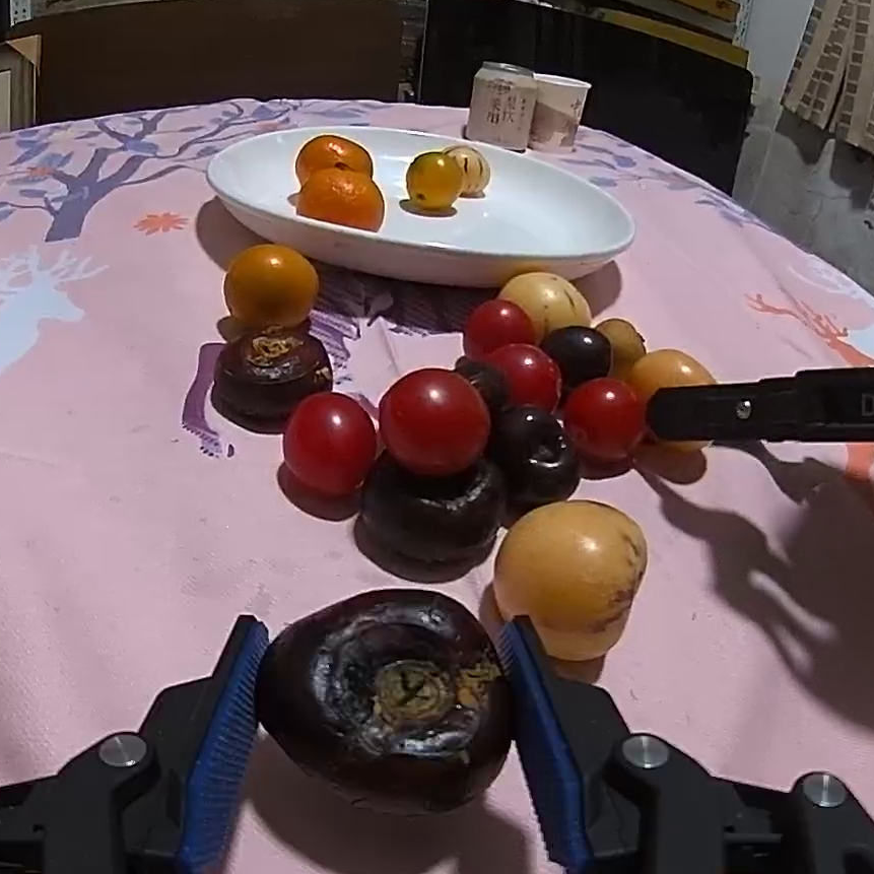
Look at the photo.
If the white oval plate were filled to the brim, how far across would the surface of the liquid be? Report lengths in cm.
24.6 cm

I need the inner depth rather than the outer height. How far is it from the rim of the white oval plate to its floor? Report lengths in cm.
3.1 cm

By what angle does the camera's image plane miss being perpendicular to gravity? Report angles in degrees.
52°

